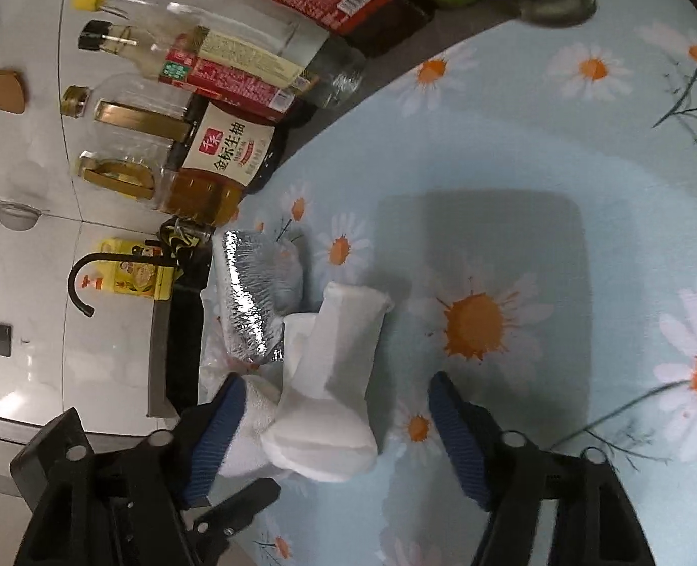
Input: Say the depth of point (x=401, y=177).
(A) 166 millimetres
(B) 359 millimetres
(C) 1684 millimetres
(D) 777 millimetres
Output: A
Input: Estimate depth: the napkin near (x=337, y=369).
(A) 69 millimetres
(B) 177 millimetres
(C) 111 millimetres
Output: C
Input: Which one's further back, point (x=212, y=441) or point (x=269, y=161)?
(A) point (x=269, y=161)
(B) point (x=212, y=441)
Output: A
